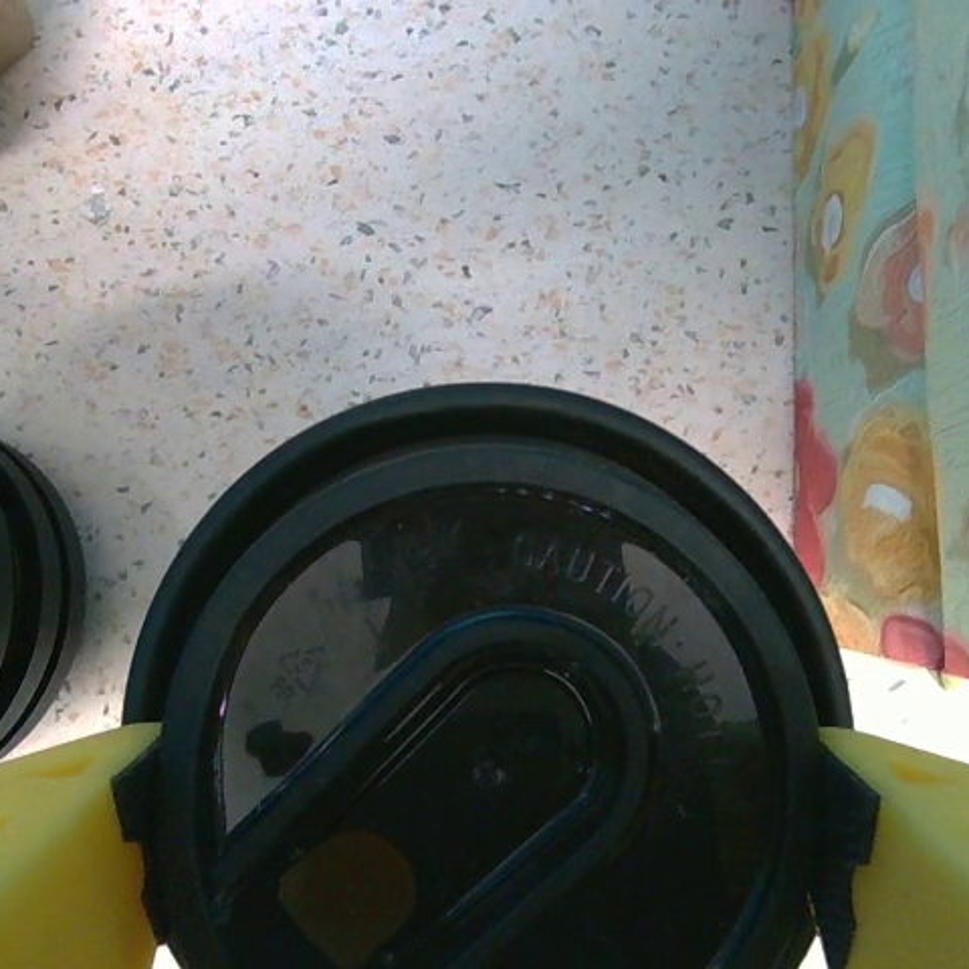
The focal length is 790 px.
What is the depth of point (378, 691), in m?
0.08
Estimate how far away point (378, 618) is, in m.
0.09
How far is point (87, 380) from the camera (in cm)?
20.7
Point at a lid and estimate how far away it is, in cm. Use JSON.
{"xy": [483, 667], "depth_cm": 8.5}
